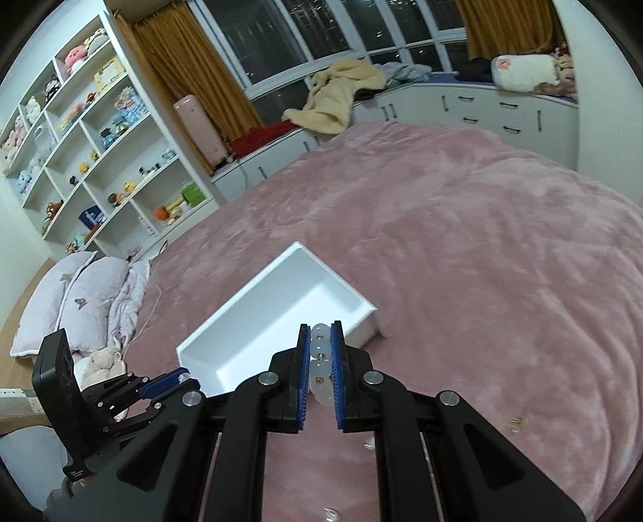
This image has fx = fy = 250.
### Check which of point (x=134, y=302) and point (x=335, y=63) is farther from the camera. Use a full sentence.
Comparing point (x=335, y=63) and point (x=134, y=302), the more distant object is point (x=335, y=63).

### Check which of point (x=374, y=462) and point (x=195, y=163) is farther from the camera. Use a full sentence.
Comparing point (x=195, y=163) and point (x=374, y=462), the more distant object is point (x=195, y=163).

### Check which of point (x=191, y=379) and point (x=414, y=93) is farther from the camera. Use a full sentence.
Comparing point (x=414, y=93) and point (x=191, y=379), the more distant object is point (x=414, y=93).

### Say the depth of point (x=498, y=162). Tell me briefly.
By my estimate, point (x=498, y=162) is 49.0 cm from the camera.

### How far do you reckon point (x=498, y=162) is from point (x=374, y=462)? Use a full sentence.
The real-world distance between point (x=498, y=162) and point (x=374, y=462) is approximately 71.2 cm.

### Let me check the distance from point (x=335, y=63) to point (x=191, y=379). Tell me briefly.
The straight-line distance between point (x=335, y=63) and point (x=191, y=379) is 231.4 cm.

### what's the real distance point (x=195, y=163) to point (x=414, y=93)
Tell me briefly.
The distance from point (x=195, y=163) to point (x=414, y=93) is 177.7 cm.

